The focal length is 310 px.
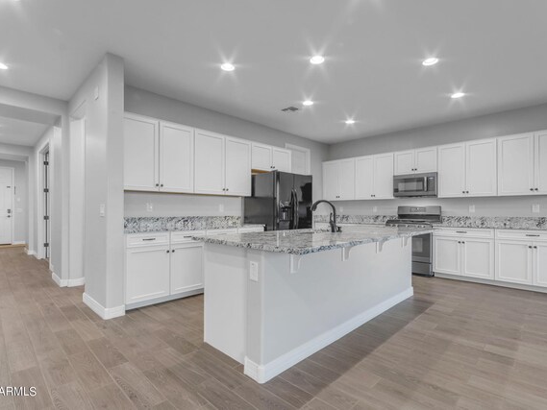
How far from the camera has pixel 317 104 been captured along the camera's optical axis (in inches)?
177

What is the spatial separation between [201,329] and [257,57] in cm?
272

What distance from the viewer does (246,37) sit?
9.10 ft

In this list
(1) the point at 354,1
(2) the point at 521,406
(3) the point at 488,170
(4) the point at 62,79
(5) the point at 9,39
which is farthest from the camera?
(3) the point at 488,170

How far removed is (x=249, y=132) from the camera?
5373mm

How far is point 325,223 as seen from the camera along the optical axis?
6698mm

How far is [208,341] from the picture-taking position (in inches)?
98.1

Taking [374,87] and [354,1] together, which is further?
[374,87]

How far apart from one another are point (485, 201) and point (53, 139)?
7184 mm

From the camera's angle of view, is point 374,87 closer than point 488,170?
Yes

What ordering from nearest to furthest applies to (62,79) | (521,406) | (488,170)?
(521,406)
(62,79)
(488,170)

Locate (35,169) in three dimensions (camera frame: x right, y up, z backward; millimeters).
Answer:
(-5530, 825, -7145)

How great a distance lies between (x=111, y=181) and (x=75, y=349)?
152 cm

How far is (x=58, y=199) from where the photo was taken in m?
4.64

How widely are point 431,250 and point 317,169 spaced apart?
2.87 m

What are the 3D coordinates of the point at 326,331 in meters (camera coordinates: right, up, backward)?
(0.44, -1.04, -2.52)

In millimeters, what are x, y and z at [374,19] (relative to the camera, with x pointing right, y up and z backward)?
(820, 1506, -2486)

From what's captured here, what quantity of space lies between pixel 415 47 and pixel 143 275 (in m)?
3.63

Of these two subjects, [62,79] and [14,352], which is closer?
[14,352]

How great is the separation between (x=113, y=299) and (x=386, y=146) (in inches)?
212

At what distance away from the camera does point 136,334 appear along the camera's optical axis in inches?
107

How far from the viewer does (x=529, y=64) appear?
10.6 feet

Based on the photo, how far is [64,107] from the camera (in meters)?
4.37
